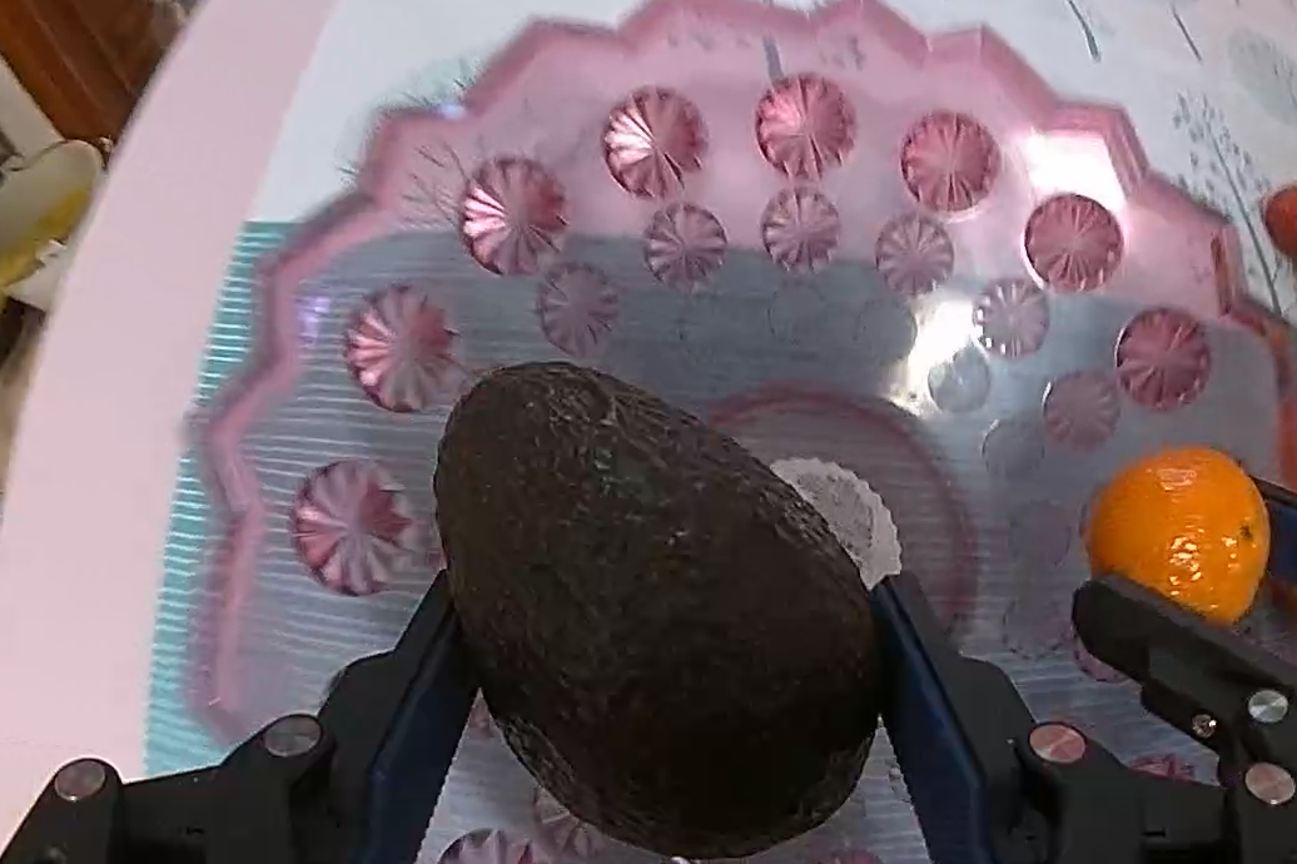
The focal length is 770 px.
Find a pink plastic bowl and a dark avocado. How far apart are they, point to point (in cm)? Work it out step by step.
Pink plastic bowl: at (922, 48), depth ≈ 18.9 cm
Dark avocado: at (659, 611), depth ≈ 8.7 cm
Difference in the image plane ≈ 14.0 cm
Depth difference = 18.9 − 8.7 = 10.2 cm
Distance = √(difference in the image plane² + depth difference²) = √(14.0² + 10.2²) = 17.3 cm
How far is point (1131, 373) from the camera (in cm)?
19.1
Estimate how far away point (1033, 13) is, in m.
0.298
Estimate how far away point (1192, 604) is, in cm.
11.1
